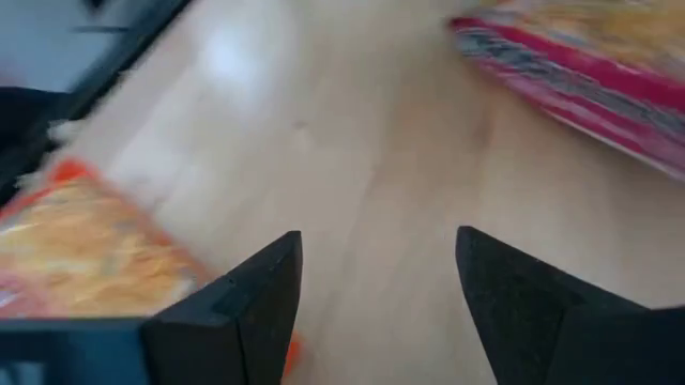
The point at [385, 304]: less than 6.7 centimeters from camera? Write 1 for yes and 0 for no.

0

ok so the point at [200, 218] and the point at [443, 280], which one is further away from the camera in this shot

The point at [200, 218]

What's farther from the viewpoint: the point at [365, 28] or the orange packet at [87, 246]?

The point at [365, 28]

Roughly how far is the point at [385, 304] from the point at [379, 229] in the actual scene?

2.9 centimeters

From this vantage point, how far off is the point at [379, 229]?

13.4 centimeters

How far does the point at [527, 33] lie from the point of view of this shot?

14.3 centimeters

So how far away from us is the point at [411, 256] in this picture?

12.6 centimeters

how far apart the point at [411, 256] and the orange packet at [87, 246]

11.2 centimeters

